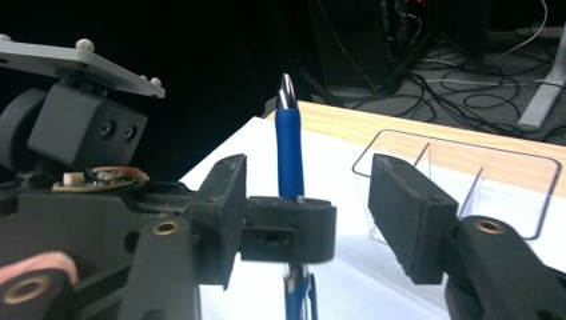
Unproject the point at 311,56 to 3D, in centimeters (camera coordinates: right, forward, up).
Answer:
(16.1, 158.9, 56.4)

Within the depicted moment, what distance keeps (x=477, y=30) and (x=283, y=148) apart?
1.570m

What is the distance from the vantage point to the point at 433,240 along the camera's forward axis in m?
0.069

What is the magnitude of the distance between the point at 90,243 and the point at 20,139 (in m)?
0.051

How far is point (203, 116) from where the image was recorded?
44.83 inches

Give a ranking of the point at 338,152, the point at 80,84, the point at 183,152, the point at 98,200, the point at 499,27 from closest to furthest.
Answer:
the point at 98,200, the point at 80,84, the point at 338,152, the point at 183,152, the point at 499,27

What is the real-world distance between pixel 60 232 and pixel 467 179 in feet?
0.877

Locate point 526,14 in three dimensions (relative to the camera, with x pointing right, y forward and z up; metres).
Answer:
(1.327, 1.569, 0.792)

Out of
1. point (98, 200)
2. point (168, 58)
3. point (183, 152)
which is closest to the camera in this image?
point (98, 200)

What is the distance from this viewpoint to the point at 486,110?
4.239 ft

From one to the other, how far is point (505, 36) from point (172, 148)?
1918 millimetres

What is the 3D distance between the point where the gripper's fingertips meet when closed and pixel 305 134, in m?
0.376

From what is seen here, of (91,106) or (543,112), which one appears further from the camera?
(543,112)

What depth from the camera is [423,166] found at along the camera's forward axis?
0.805 ft

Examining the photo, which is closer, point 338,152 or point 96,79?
point 96,79

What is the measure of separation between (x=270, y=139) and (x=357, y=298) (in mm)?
305

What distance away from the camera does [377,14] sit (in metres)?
1.328

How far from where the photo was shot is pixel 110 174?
13.4cm

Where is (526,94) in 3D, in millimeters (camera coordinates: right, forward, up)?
(1087, 1282, 292)

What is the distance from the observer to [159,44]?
3.101ft

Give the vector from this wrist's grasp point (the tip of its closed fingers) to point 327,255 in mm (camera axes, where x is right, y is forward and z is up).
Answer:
(9, 0, -31)

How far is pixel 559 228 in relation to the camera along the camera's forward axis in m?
0.252

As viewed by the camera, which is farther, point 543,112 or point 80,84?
point 543,112

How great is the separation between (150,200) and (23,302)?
0.317ft

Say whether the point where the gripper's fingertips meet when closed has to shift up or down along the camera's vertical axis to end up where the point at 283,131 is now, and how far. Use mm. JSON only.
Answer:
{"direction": "up", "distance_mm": 18}

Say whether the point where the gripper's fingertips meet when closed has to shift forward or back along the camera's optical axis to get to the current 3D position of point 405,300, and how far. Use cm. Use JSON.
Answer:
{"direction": "forward", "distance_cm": 13.8}

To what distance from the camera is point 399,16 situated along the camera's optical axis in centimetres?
161.1
